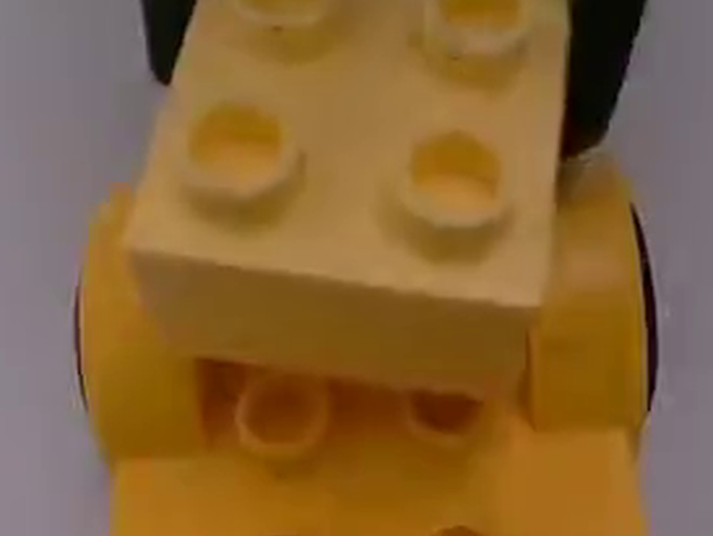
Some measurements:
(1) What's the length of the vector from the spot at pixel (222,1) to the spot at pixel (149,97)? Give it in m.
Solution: 0.076 m
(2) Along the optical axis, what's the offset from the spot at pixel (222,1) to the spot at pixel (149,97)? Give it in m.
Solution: 0.073 m
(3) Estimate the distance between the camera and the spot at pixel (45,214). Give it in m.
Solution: 0.145 m
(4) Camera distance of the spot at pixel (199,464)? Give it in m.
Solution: 0.100 m
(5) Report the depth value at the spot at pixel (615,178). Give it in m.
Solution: 0.106 m
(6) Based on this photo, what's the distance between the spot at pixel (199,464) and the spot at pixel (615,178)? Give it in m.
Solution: 0.052 m
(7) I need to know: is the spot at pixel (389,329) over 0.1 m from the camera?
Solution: No
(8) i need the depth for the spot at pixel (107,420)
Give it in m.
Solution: 0.101 m
